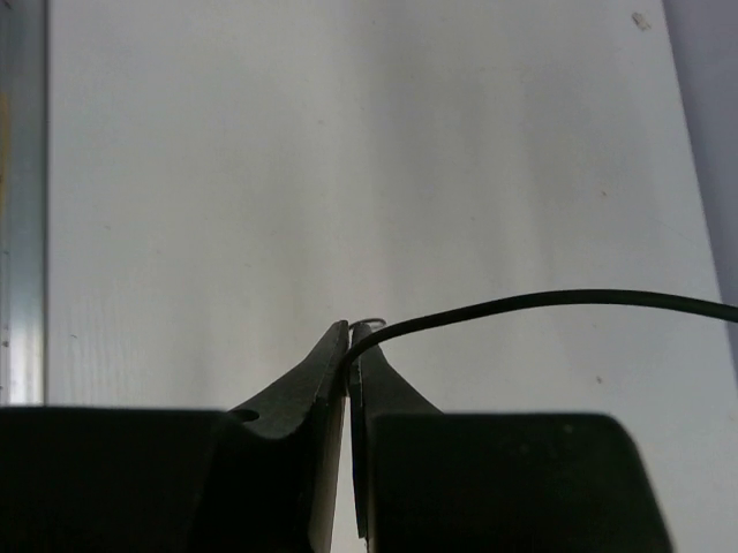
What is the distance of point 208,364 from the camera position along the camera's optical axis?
0.33 m

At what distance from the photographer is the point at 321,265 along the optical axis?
0.38m

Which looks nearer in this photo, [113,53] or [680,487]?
[113,53]

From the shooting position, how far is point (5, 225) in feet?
0.97

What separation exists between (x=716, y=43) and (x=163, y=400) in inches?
28.12

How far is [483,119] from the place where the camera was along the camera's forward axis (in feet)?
1.53

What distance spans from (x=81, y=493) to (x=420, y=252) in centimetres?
39.4

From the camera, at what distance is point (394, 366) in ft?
1.28

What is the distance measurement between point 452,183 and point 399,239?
0.08 meters

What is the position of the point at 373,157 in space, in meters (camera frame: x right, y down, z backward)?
(0.003, -0.115, -0.410)

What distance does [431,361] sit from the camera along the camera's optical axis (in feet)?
1.33

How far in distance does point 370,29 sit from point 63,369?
386 mm

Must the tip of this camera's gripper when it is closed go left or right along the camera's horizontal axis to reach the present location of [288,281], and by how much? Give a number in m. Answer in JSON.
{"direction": "left", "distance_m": 0.059}

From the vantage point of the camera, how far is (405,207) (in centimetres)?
41.6

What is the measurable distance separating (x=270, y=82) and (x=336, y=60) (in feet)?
0.22

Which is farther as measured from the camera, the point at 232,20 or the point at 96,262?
the point at 232,20

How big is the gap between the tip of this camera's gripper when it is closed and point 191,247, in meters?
0.23

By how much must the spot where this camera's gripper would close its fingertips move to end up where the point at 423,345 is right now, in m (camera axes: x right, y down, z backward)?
(0.055, 0.039, -0.255)

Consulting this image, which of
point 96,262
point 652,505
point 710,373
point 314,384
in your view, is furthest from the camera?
point 710,373

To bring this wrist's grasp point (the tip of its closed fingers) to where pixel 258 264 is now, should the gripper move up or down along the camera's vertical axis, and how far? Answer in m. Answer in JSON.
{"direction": "up", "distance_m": 0.032}

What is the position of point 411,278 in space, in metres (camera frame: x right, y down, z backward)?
(0.038, -0.005, -0.409)

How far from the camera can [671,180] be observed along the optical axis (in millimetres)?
574

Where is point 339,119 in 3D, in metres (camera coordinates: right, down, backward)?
(-0.027, -0.147, -0.402)

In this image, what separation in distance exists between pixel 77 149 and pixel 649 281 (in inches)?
23.24

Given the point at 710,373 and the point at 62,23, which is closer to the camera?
the point at 62,23

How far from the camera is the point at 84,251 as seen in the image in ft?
1.02

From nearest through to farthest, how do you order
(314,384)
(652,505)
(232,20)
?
(652,505) → (314,384) → (232,20)
